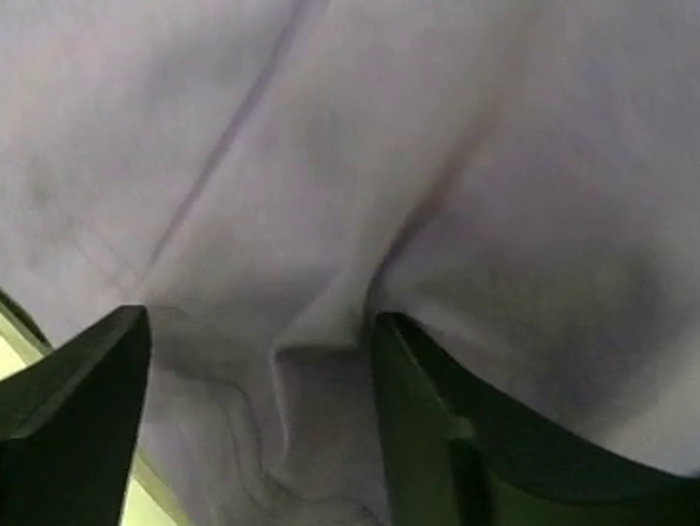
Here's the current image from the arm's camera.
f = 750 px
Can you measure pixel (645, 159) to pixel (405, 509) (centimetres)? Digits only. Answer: 6.5
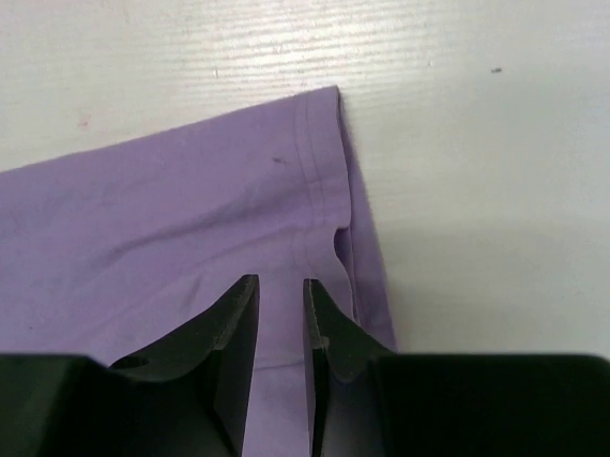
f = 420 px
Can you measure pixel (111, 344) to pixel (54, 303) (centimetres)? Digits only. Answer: 4.3
